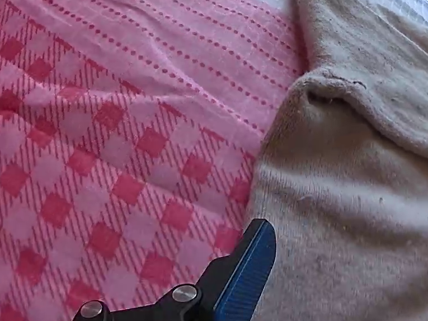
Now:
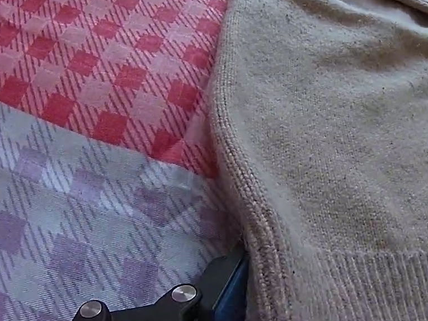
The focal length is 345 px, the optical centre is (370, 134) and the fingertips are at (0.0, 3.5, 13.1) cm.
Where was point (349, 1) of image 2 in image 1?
[401, 190]
